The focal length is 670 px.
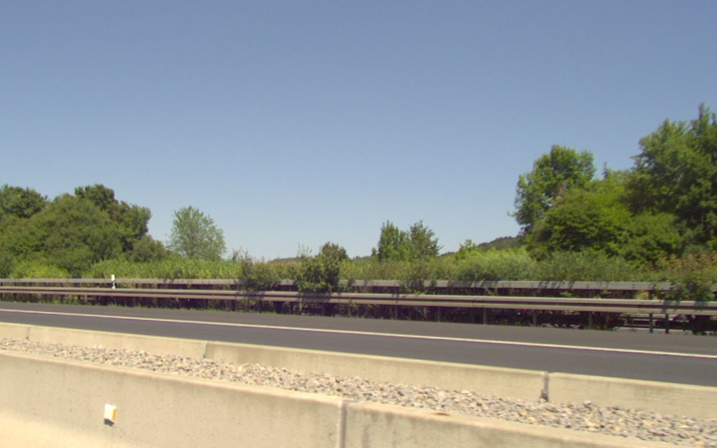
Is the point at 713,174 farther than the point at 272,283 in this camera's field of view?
Yes

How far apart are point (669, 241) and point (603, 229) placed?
3.37 meters

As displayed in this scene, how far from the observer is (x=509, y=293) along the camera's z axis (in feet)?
69.1

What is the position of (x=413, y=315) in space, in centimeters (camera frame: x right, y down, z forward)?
(171, 291, 2244)

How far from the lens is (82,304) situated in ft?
94.6

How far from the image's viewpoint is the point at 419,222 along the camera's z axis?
58.8 m

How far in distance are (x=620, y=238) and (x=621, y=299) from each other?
2526 centimetres

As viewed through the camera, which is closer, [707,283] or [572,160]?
[707,283]

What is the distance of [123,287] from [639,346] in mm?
20343

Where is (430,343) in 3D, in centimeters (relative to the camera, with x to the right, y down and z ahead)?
(143, 241, 1432)

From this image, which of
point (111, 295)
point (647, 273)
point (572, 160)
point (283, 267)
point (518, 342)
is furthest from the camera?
point (572, 160)

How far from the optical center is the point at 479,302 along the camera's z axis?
63.0ft

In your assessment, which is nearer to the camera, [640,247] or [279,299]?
[279,299]

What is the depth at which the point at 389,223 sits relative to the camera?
5184 cm

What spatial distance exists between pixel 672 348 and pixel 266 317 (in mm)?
11482

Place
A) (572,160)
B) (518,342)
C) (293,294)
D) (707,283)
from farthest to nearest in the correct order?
(572,160)
(293,294)
(707,283)
(518,342)

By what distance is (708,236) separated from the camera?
39.9 metres

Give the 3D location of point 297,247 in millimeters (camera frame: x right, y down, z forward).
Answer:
(-2063, 760, 22286)

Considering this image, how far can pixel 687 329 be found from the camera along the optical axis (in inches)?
701

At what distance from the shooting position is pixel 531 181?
5244cm

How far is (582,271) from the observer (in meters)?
18.4

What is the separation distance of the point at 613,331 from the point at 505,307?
2.90m

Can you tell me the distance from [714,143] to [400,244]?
19571 millimetres
